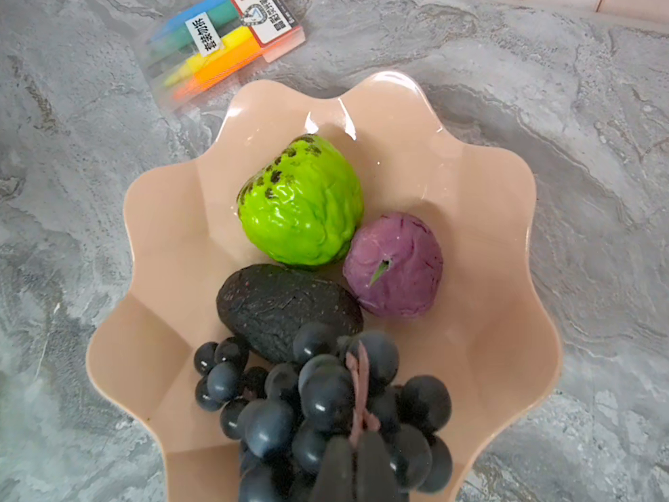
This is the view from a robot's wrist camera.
From the image, the width of the purple ball at pixel (394, 258) is estimated at 5.3 centimeters.
The real-world width of the bumpy lime-green ball at pixel (299, 201) is close to 6.9 centimeters.
In this photo, of the fruit bowl and the highlighter pack, the one closer to the camera is the fruit bowl.
The direct distance between the bumpy lime-green ball at pixel (299, 201) and the purple ball at pixel (394, 258) works out to 5.9 centimeters.
